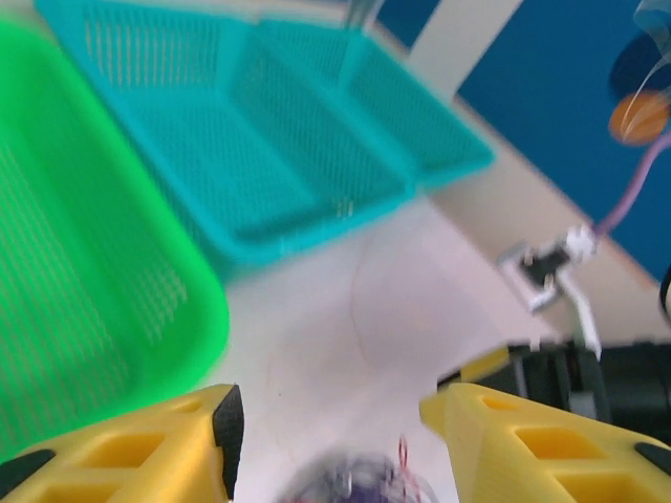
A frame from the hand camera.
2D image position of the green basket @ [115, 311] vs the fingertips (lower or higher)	higher
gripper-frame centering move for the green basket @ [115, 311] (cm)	17.5 left / 10.9 down
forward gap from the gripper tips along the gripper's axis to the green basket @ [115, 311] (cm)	19.7
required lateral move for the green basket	left
